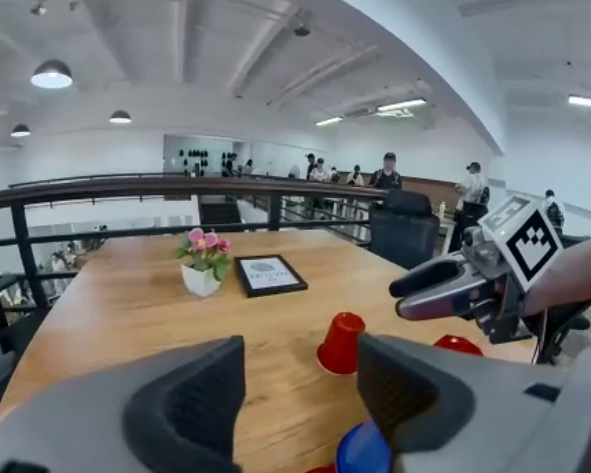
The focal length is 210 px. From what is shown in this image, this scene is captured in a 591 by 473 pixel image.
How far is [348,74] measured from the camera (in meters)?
3.593

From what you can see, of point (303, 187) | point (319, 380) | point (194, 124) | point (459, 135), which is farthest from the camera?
point (194, 124)

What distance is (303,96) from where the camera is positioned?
4824mm

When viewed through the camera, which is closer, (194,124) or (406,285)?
(406,285)

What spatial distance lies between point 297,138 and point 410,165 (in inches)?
126.55

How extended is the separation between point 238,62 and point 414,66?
12.536 ft

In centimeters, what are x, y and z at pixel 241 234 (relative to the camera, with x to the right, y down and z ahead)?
(-23.8, -0.9, 89.4)

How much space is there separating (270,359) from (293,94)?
5678 mm

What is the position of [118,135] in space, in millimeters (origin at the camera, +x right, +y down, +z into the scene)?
(-4269, -2441, 3824)

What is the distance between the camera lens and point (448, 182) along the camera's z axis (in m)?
3.661

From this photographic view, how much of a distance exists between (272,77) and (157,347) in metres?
5.434

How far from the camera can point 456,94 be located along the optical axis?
1.559 metres

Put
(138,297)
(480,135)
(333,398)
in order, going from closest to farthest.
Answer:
(333,398), (138,297), (480,135)

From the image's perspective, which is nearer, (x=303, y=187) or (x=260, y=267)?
(x=260, y=267)

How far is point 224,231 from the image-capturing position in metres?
0.968

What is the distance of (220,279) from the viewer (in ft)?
1.273

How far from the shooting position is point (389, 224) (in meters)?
1.320

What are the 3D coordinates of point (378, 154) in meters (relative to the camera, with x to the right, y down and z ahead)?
(2.178, -2.152, 5.013)

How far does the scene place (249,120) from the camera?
5225mm

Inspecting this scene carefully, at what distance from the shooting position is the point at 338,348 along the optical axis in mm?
277

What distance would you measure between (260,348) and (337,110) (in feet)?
19.986

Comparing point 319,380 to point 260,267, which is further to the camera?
point 260,267

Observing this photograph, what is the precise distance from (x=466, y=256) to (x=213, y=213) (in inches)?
211.95
